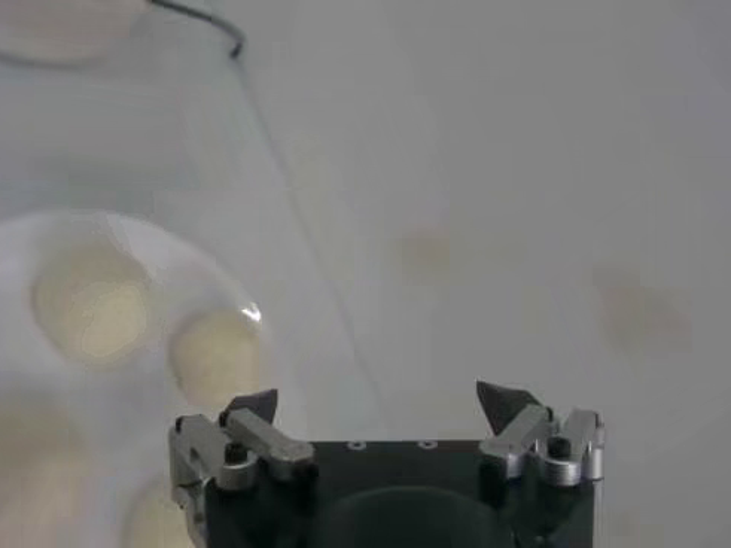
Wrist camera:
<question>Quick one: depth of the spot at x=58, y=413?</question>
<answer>Its depth is about 304 mm.</answer>
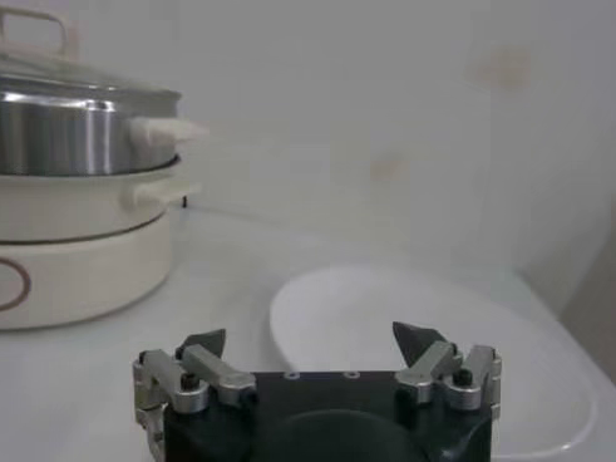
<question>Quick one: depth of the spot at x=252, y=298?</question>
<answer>Its depth is about 498 mm.</answer>
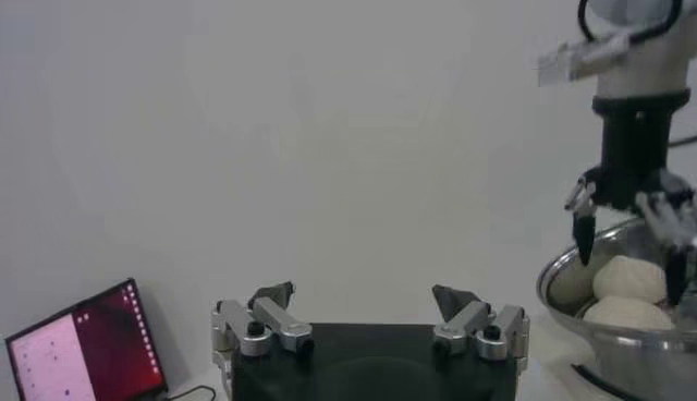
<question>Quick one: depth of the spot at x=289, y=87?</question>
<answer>Its depth is about 738 mm.</answer>
